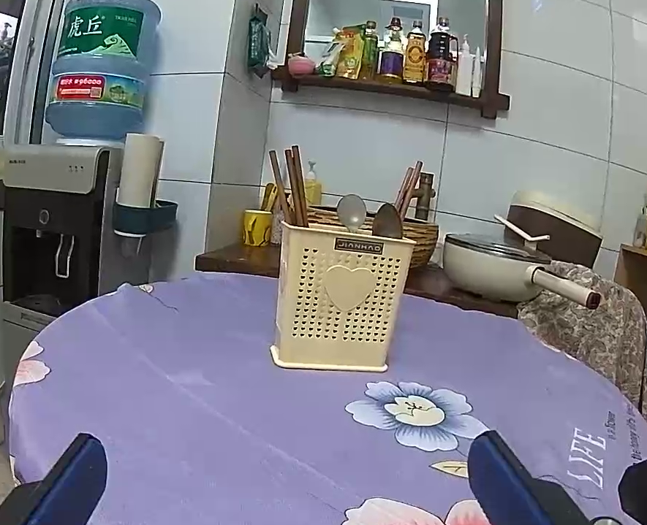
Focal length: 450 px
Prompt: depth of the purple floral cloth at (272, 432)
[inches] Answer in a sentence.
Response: I'd estimate 13.7 inches.

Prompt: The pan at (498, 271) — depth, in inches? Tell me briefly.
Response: Approximately 38.6 inches.

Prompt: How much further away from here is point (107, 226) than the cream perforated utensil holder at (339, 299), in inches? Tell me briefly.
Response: Roughly 18.2 inches farther from the camera.

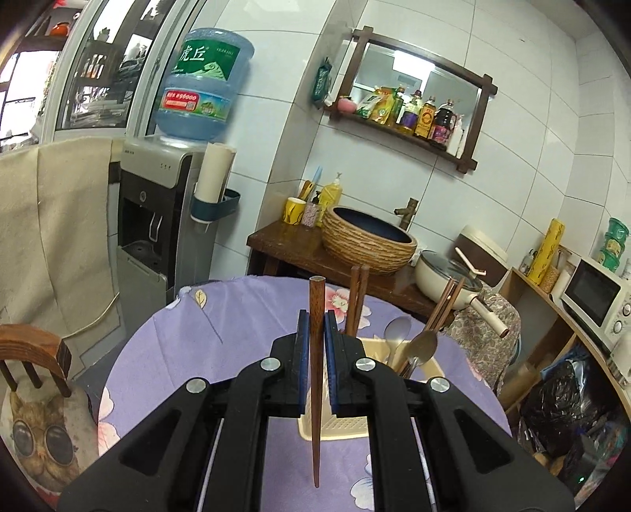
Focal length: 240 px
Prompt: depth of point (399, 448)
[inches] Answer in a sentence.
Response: I'd estimate 1.7 inches.

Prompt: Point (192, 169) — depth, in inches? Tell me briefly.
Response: Approximately 23.8 inches.

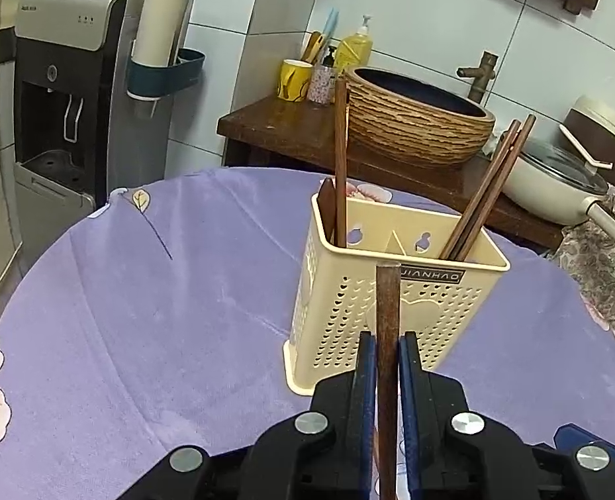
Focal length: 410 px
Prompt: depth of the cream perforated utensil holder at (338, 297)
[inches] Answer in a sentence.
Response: I'd estimate 10.6 inches.

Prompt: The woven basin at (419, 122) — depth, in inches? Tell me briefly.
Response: Approximately 30.1 inches.

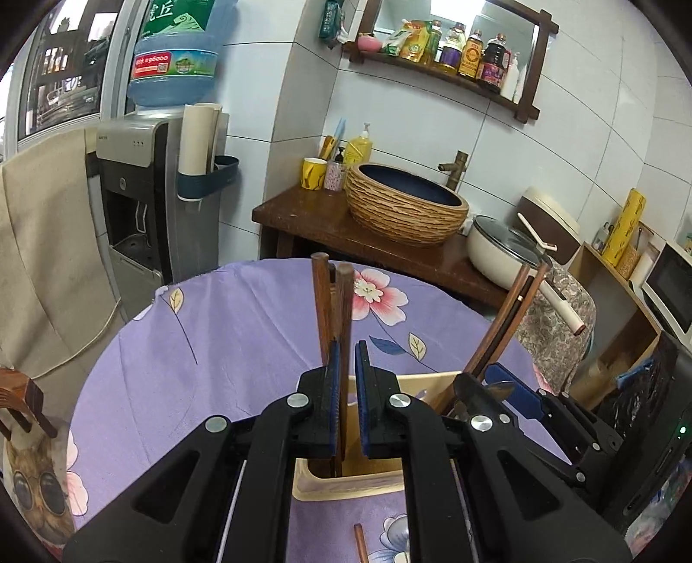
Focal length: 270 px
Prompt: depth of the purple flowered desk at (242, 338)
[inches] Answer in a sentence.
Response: I'd estimate 13.6 inches.

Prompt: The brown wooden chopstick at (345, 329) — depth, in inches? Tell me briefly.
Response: Approximately 4.9 inches.

